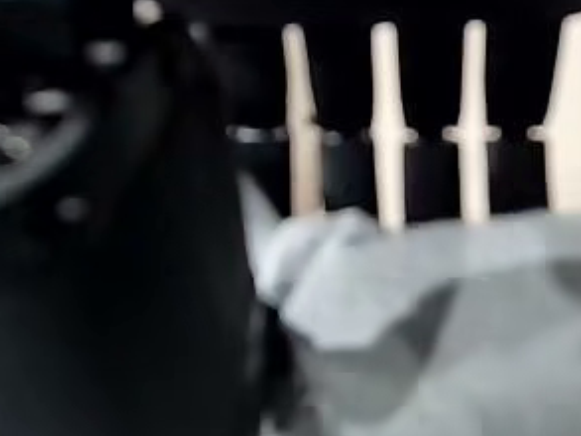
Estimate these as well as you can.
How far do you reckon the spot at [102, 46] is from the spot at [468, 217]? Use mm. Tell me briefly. It comes to 77 millimeters.
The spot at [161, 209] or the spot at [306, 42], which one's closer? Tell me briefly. The spot at [161, 209] is nearer.
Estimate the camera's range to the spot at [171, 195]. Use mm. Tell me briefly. It's 73 millimeters away.
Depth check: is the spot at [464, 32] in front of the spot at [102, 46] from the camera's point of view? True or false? false
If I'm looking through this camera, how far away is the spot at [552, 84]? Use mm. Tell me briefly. The camera is 108 millimeters from the spot at [552, 84].
